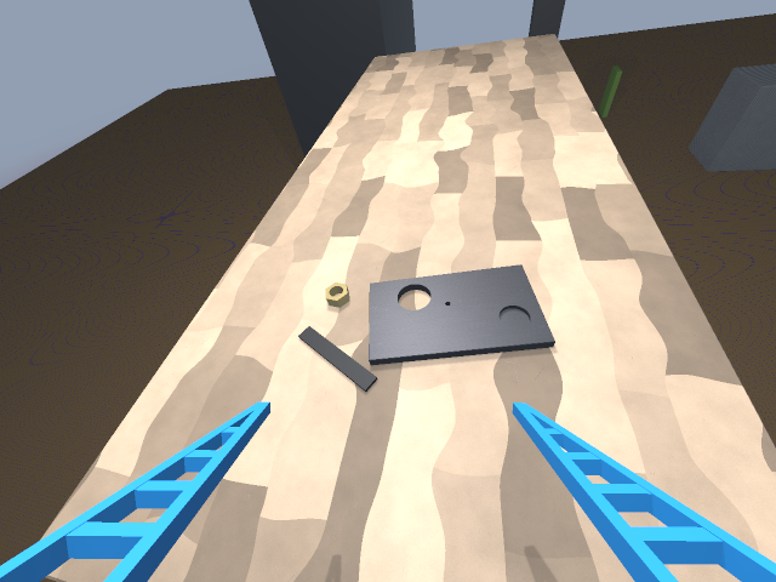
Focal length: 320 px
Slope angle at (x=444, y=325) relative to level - 0°
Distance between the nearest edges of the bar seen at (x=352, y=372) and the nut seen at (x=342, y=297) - 3.5 centimeters
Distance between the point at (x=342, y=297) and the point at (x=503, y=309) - 17.6 centimeters
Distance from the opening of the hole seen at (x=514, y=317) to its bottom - 0.5 centimeters
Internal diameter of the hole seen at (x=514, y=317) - 3.0 centimeters
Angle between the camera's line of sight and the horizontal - 48°
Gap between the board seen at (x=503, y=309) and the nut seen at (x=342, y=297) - 2.5 centimeters
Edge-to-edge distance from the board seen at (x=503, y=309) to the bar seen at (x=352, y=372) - 0.7 centimeters
